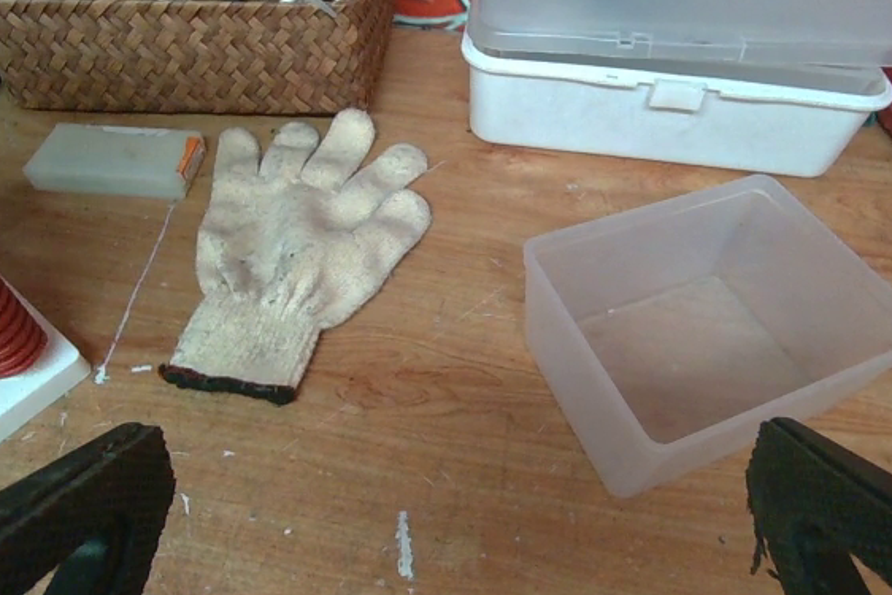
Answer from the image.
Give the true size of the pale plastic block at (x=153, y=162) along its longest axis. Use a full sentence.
Lengthwise, the pale plastic block at (x=153, y=162) comes in at around 101 millimetres.
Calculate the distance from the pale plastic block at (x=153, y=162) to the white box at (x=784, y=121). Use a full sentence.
Between the pale plastic block at (x=153, y=162) and the white box at (x=784, y=121), the distance is 398 millimetres.
